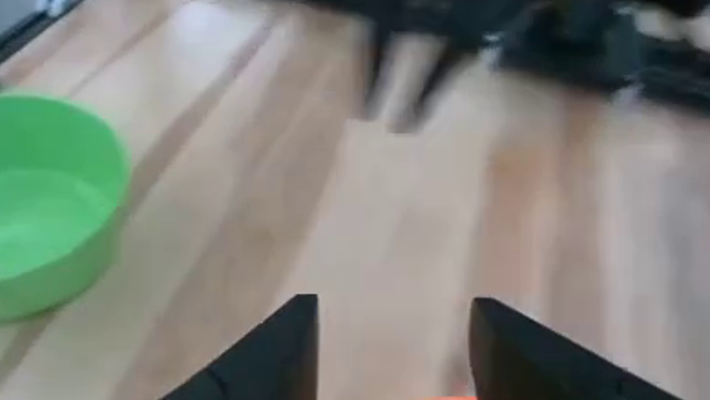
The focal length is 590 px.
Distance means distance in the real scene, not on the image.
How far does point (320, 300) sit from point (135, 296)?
0.289ft

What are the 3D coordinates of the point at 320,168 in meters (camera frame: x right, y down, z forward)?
(-0.021, -0.018, 0.357)

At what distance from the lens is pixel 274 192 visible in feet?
1.109

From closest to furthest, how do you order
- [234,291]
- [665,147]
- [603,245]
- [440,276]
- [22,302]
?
[22,302] → [234,291] → [440,276] → [603,245] → [665,147]

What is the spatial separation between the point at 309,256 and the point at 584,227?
0.552 feet

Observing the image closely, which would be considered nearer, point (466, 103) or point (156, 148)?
point (156, 148)

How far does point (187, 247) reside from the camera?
0.303 metres

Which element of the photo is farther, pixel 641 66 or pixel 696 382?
pixel 641 66

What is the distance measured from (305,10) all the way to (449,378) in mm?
328

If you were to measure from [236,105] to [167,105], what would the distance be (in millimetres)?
44

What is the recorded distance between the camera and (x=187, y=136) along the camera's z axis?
36.0cm

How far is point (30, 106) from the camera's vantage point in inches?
11.71

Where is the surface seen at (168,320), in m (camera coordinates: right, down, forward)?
(-0.086, 0.056, 0.272)

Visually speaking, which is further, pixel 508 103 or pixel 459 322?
pixel 508 103

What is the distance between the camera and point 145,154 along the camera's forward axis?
1.129ft

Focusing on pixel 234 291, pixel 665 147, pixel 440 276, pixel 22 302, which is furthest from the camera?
pixel 665 147

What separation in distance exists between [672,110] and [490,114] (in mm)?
153

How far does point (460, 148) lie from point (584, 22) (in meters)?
0.153

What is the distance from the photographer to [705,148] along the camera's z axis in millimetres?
429

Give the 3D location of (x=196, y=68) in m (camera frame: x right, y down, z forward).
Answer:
(-0.109, -0.090, 0.408)

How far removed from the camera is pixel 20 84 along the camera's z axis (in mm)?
371

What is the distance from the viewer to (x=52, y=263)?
0.775 ft

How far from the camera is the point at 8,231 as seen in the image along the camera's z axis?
0.292 meters
